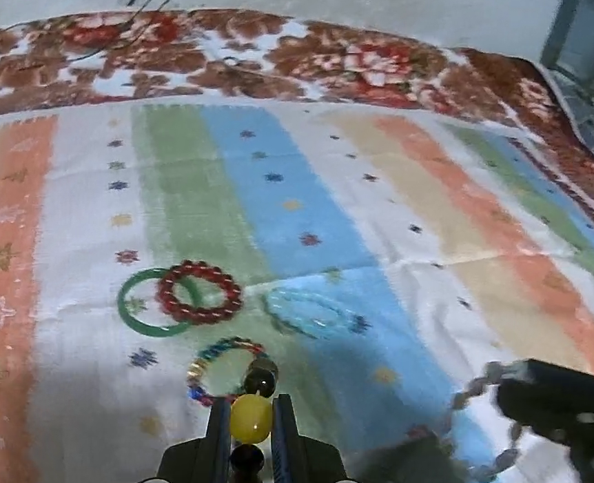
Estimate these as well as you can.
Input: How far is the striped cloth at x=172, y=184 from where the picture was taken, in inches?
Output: Close to 19 inches.
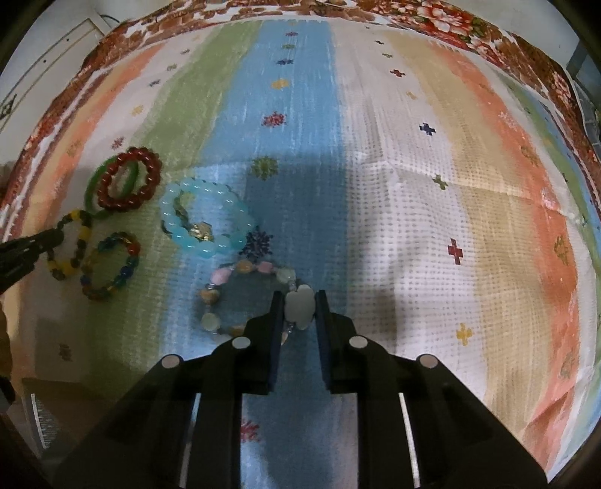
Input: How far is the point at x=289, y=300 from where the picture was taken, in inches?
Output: Close to 5 inches.
